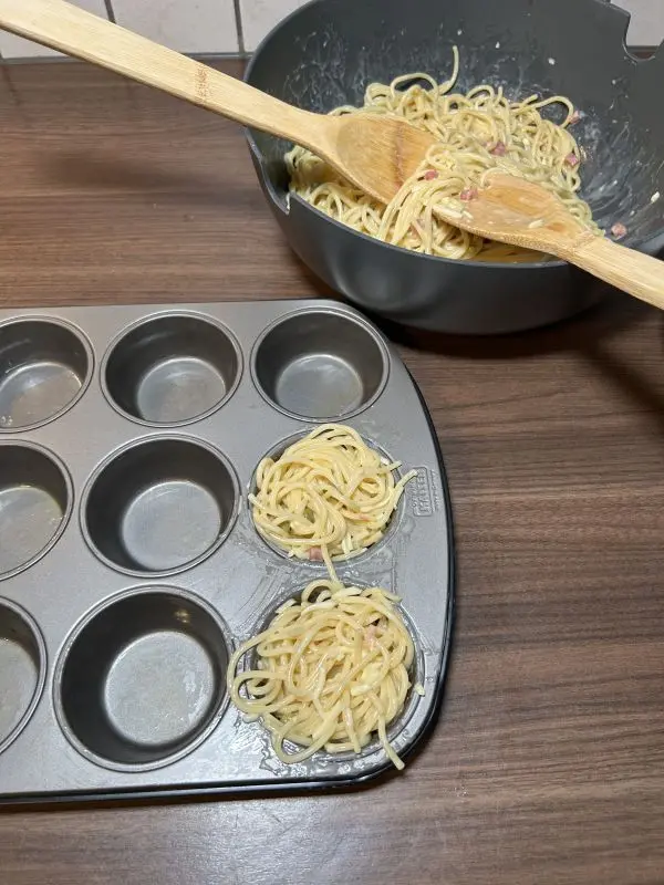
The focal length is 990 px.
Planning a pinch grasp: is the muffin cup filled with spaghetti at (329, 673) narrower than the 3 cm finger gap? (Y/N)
N.
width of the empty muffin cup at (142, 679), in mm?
76 mm.
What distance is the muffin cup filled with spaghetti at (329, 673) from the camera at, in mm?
373 mm.
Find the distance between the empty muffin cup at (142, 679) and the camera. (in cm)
39.4 cm.
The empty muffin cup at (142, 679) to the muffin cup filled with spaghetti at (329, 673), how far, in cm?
7.8 cm.
